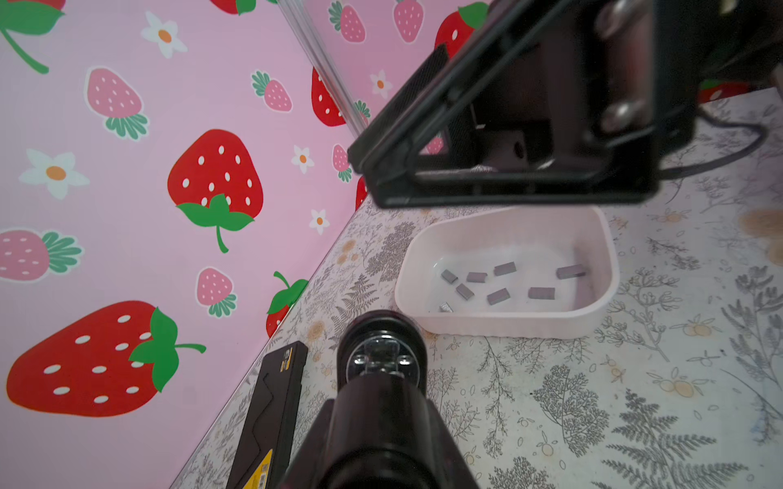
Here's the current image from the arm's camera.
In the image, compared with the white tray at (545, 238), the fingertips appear lower.
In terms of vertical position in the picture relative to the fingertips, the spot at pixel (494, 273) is further up.
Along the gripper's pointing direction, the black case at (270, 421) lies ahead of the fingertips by 20.4 cm.
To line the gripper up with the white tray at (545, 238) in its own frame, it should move 23.3 cm right and 6.2 cm down.
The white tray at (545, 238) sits 37.3 cm from the gripper's fingertips.
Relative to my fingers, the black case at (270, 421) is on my left.
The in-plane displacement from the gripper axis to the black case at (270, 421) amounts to 16.1 cm left and 30.3 cm down.
